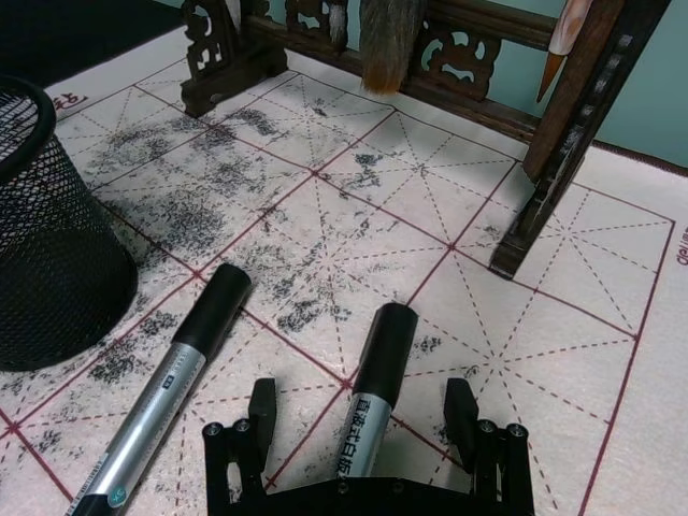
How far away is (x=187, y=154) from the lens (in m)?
0.289

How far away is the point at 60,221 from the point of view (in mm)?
163

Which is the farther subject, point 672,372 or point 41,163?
point 672,372

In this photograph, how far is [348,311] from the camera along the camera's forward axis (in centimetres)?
21.2

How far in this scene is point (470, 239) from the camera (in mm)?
242

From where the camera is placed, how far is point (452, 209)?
25.8cm

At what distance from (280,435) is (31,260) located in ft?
0.384

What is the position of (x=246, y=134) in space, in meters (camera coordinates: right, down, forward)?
(-0.068, -0.089, 0.305)

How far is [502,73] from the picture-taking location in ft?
1.017

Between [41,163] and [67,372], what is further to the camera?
[67,372]

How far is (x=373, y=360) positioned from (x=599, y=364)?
0.106 m

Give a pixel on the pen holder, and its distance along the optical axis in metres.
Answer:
(43, 237), 0.158 metres

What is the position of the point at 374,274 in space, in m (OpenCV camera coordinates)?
(0.018, 0.009, 0.226)

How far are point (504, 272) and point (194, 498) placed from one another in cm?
17.6

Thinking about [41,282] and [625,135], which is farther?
[625,135]

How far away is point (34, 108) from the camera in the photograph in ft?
0.555

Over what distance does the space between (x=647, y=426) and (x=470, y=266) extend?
0.339ft

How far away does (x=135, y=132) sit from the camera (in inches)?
12.04
